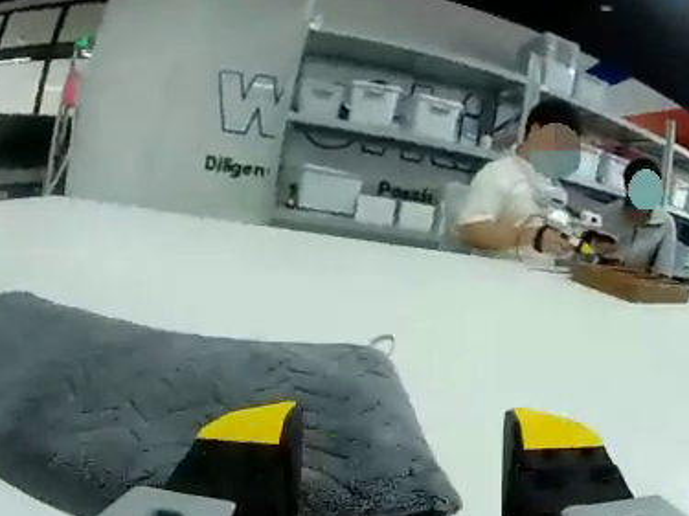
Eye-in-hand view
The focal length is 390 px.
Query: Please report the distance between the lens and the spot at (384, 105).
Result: 211.3 centimetres
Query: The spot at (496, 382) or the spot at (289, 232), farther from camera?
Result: the spot at (289, 232)
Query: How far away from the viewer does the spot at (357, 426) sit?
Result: 19.4 centimetres
